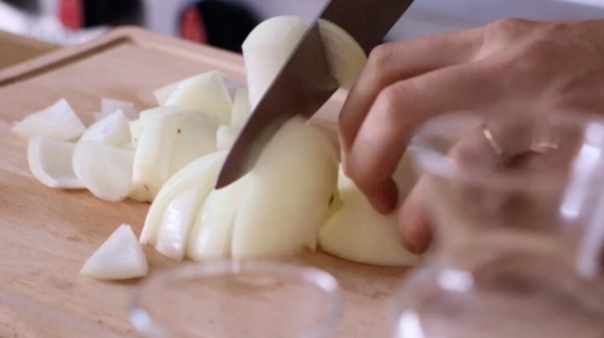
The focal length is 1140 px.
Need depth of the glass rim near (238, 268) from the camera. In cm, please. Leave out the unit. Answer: 44.3
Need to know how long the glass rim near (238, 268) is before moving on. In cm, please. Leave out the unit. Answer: 7.9
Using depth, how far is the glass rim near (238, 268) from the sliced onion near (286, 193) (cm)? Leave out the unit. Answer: 7.5
